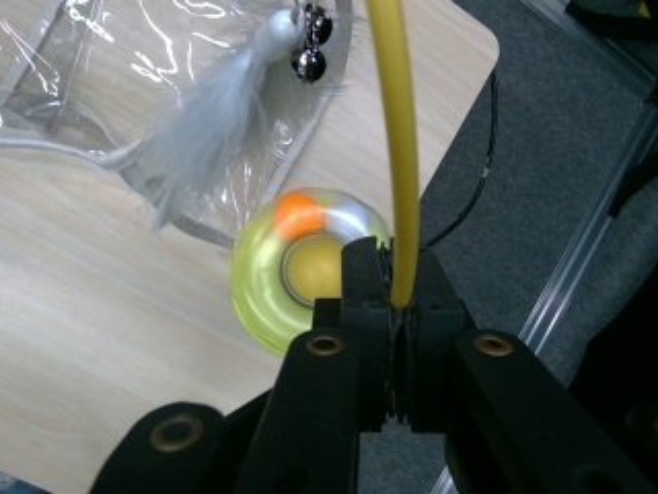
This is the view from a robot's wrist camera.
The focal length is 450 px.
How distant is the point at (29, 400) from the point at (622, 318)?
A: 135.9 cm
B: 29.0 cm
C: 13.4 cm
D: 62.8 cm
A

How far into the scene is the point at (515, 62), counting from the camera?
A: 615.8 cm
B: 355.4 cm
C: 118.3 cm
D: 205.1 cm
C

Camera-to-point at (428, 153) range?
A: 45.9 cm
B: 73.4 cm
A

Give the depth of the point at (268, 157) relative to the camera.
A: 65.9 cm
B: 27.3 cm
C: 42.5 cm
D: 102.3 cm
C

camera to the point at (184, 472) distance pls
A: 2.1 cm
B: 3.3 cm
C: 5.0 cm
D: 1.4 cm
C

